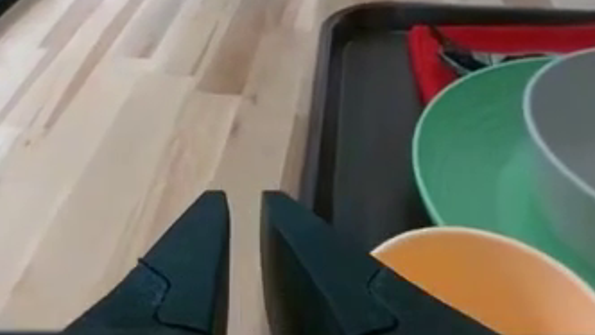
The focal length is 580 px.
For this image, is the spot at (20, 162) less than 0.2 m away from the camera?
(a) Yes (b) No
(b)
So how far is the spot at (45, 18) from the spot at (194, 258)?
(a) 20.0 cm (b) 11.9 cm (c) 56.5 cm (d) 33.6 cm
(c)
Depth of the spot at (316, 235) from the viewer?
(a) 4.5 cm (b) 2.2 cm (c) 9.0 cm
(c)
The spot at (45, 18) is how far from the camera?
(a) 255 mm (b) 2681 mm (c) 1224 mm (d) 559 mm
(d)
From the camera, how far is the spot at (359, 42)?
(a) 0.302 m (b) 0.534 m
(b)
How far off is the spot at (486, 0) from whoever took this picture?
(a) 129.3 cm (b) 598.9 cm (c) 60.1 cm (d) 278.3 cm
(c)
